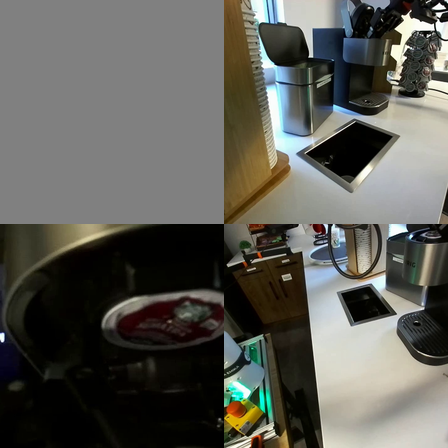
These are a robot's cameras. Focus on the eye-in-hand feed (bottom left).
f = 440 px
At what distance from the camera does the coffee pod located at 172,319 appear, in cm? 15.5 centimeters
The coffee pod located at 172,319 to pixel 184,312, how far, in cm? 0.6 centimeters
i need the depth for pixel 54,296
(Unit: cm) 14.6 centimeters
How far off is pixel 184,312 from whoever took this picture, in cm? 15.0 centimeters
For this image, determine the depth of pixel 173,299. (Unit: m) 0.140 meters
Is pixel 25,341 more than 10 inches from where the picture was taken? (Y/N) N
